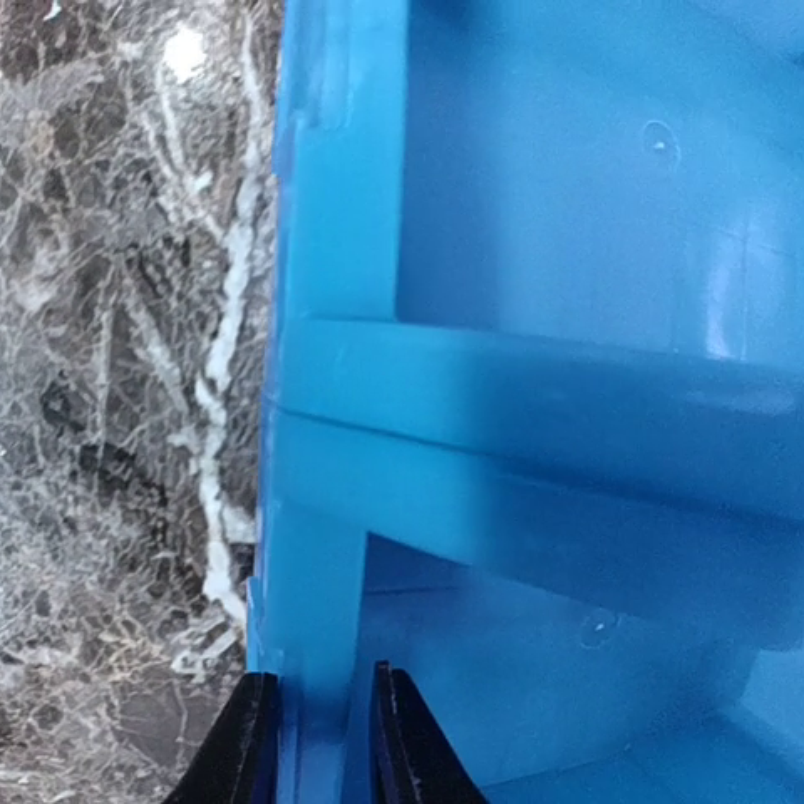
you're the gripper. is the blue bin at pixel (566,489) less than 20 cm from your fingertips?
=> Yep
